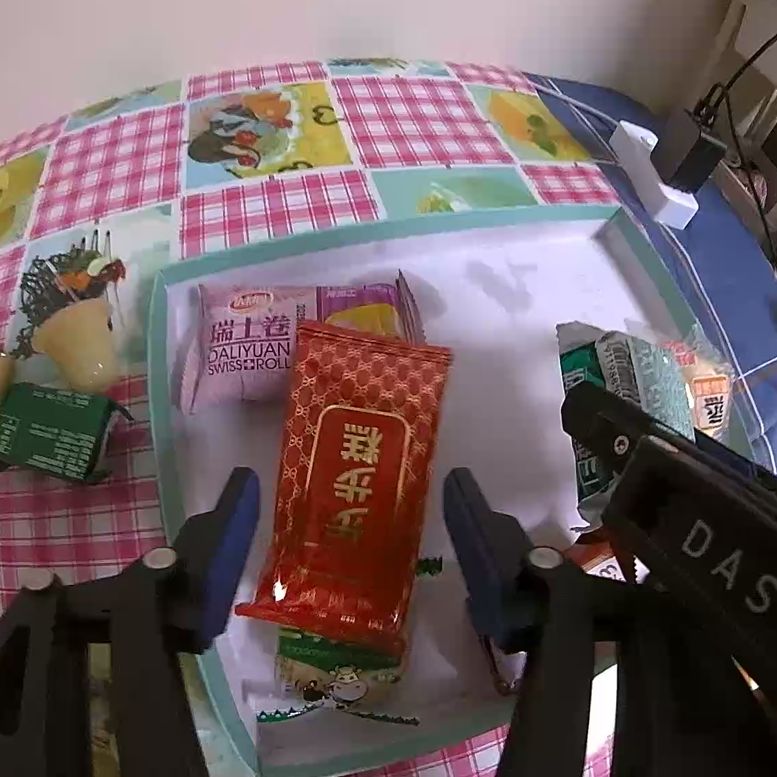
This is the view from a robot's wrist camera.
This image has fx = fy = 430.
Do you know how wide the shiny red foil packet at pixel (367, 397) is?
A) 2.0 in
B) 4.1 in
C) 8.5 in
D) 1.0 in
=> A
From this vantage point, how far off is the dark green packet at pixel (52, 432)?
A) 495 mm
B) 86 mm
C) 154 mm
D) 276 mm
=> C
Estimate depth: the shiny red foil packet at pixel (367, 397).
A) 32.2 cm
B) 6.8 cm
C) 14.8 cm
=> C
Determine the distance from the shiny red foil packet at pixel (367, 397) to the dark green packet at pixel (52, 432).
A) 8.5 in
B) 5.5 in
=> B
